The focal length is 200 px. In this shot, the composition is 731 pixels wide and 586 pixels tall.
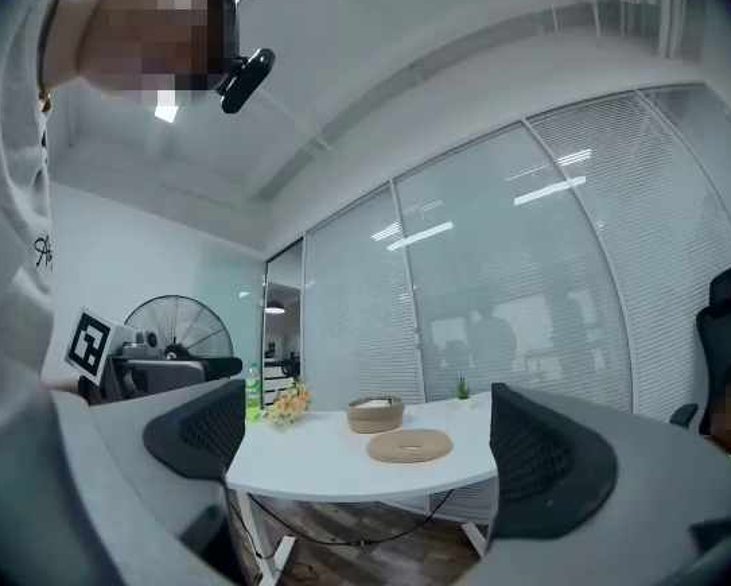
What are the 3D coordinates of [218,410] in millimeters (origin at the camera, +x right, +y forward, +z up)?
(-55, 60, -44)

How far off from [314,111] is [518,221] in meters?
2.148

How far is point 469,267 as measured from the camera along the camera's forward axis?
105.6 cm

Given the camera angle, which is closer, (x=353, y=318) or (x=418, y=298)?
(x=418, y=298)

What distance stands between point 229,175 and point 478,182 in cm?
297.7

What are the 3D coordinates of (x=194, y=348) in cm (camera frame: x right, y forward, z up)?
(-103.8, 100.2, -34.3)

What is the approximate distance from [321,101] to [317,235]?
1412 mm

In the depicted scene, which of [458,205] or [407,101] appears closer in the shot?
[458,205]

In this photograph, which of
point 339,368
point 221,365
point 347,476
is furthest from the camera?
point 339,368

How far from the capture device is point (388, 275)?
4.518ft

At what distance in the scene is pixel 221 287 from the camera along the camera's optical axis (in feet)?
6.573

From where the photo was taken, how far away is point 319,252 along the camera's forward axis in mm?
1877

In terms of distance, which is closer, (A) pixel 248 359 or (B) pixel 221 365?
(B) pixel 221 365

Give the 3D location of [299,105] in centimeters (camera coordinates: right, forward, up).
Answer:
(-68.3, 159.8, 194.6)

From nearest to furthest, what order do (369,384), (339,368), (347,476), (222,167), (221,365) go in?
(221,365) → (347,476) → (369,384) → (339,368) → (222,167)

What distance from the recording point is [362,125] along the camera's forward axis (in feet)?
6.129

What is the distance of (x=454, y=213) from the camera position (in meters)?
1.154

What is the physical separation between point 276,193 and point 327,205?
1437 mm

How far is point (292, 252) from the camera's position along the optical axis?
7.460 ft

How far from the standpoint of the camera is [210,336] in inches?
43.04

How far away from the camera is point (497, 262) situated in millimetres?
965

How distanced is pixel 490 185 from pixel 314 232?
1604mm

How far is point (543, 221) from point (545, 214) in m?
0.043
